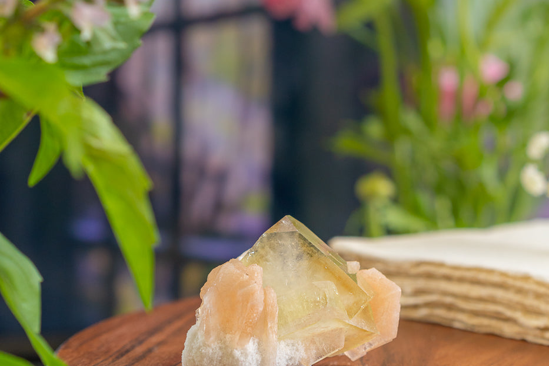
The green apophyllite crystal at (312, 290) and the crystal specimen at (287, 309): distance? about 0.008 meters
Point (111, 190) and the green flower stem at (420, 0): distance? about 0.293 meters
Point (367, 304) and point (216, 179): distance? about 0.325 meters
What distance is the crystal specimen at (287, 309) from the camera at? about 0.283 meters
